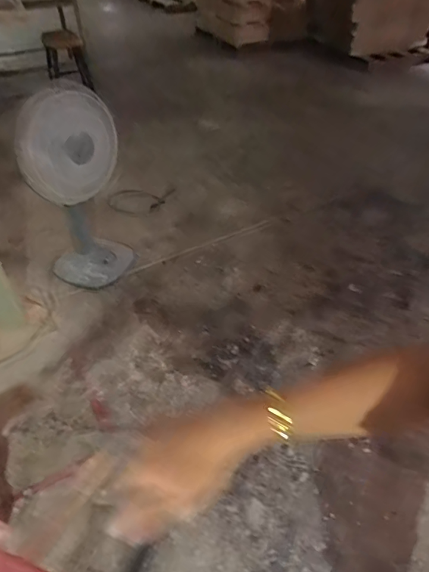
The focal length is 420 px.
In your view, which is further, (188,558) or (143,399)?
(143,399)

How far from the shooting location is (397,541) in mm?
1208

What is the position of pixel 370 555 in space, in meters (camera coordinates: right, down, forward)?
(0.452, 0.778, 1.178)

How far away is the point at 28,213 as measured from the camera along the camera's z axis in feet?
8.01

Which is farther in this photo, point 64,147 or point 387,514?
point 64,147

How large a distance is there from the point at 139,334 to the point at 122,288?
30.0 centimetres

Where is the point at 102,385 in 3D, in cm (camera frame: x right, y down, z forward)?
(-41.6, 37.1, 156.2)

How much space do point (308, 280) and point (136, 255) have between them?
2.843ft

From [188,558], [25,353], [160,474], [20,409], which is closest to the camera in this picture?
[160,474]

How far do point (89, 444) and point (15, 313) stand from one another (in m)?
0.65

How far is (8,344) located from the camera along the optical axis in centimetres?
176.3

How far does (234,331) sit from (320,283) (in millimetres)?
512

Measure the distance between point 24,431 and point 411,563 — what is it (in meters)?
1.28

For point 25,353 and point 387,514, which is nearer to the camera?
point 387,514

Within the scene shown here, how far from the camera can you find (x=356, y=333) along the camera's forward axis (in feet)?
5.67

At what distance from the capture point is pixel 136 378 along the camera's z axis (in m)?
1.59

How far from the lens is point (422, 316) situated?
68.84 inches

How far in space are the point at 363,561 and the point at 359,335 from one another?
819mm

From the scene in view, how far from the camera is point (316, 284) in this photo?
196.8 cm

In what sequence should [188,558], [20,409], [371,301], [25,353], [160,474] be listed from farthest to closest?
[371,301], [25,353], [20,409], [188,558], [160,474]

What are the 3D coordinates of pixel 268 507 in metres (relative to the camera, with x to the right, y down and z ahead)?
(0.166, 0.685, 1.275)

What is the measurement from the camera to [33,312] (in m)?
1.85

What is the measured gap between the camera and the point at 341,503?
127.3cm
